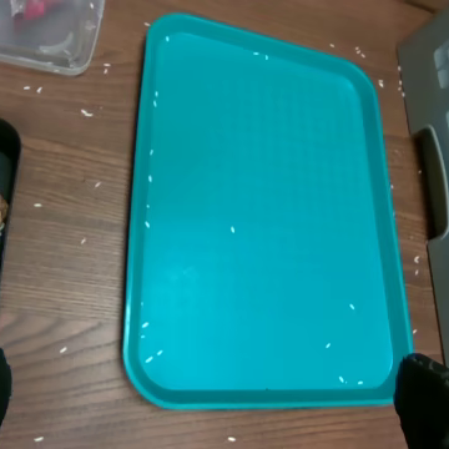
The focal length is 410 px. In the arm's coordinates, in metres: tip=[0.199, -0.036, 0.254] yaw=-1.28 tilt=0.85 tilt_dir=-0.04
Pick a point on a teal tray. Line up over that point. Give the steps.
Teal tray: at (268, 312)
Going straight down, the gripper lands at: (90, 367)
Gap right in the image: about 0.164 m
Gap up in the image: about 0.051 m
Image right, in the arm's axes = (cos(yaw), sin(yaw)) = (cos(-1.28), sin(-1.28)) = (0.287, -0.958)
Image up, in the arm's axes = (-sin(yaw), cos(yaw)) = (0.958, 0.287)
Move = gap right * image right + gap up * image up = 0.164 * (0.287, -0.958) + 0.051 * (0.958, 0.287) = (0.096, -0.142) m
Goal = tip + move = (0.199, -0.036) + (0.096, -0.142) = (0.295, -0.178) m
Distance to move = sqrt(0.096^2 + (-0.142)^2) = 0.171 m
Lined up to begin with (within 0.02 m)? 0.171 >= 0.02, so no
